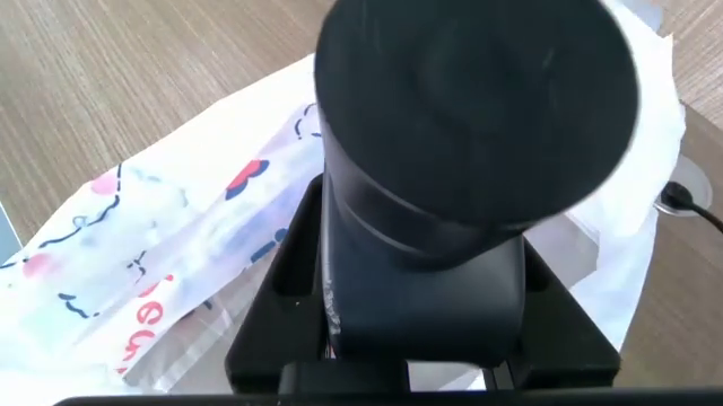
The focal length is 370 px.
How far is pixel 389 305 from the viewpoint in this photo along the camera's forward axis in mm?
68

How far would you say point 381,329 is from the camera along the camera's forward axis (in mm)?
68

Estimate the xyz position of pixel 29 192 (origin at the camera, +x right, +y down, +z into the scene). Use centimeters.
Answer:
(-20.2, -0.5, 22.0)

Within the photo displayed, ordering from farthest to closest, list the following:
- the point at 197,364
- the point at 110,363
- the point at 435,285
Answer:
1. the point at 197,364
2. the point at 110,363
3. the point at 435,285

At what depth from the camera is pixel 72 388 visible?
13.8 centimetres

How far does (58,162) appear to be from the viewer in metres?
0.228

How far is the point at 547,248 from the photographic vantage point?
229 millimetres

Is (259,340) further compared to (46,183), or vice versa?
(46,183)

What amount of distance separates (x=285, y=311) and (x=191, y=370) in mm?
174

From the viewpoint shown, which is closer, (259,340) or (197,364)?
(259,340)

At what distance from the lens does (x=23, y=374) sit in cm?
12.8

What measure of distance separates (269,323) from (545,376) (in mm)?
55

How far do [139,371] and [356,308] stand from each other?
0.201m

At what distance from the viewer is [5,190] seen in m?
0.219

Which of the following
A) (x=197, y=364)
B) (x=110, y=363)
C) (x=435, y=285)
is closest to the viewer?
(x=435, y=285)

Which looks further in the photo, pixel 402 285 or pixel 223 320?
pixel 223 320

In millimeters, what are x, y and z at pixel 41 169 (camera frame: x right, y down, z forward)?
(-200, -20, 226)

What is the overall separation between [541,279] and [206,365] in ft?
0.654

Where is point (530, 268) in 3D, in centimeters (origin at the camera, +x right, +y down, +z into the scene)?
(4.1, 1.7, 9.0)

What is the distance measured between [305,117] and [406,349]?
0.563ft

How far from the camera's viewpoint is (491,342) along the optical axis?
2.80 inches

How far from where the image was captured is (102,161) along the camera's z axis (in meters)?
0.231

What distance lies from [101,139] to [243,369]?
0.235 m
